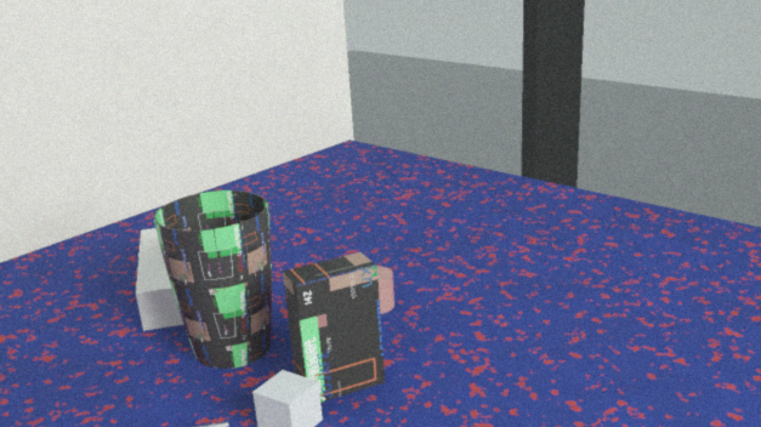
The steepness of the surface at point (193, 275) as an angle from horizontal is 86 deg.
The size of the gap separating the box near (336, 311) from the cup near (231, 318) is 49 mm.
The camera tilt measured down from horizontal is 21 deg.
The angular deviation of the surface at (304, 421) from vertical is 0 deg.
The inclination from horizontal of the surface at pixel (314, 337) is 90 deg.
